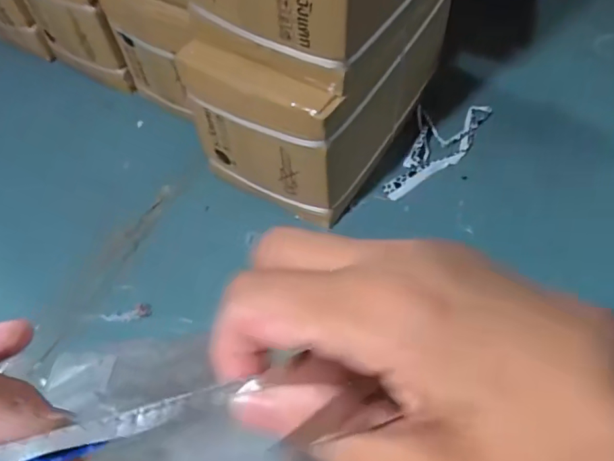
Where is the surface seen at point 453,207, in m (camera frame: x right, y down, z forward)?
(0.276, -0.044, 0.928)

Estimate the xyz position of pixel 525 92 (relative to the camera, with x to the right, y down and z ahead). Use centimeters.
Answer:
(44.7, -28.2, 100.8)

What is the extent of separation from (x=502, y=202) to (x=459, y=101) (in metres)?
0.257

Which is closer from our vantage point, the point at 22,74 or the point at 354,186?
the point at 354,186

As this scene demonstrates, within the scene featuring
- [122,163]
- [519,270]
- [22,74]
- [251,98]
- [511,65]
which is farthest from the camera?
[122,163]

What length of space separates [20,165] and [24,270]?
0.312m

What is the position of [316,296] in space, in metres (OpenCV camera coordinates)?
(0.002, 0.016, 0.116)

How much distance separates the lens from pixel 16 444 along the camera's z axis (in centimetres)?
11.0

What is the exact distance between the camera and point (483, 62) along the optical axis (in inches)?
40.99

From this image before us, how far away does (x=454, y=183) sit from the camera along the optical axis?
0.950 meters

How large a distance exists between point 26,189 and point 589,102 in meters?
1.533

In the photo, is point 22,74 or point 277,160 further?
point 22,74

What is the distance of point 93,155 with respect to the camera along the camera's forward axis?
1.504m

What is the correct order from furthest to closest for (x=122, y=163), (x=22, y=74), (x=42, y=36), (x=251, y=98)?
(x=122, y=163), (x=22, y=74), (x=42, y=36), (x=251, y=98)

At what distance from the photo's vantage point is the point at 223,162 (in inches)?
35.83

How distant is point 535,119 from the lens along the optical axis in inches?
38.70

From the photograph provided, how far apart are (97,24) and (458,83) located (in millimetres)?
766

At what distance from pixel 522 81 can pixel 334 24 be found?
0.578m

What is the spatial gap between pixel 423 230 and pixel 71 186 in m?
1.104

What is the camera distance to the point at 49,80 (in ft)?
4.504

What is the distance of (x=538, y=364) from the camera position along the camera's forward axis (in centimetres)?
11.0

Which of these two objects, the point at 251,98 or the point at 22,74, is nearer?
the point at 251,98

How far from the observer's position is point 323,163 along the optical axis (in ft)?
2.498
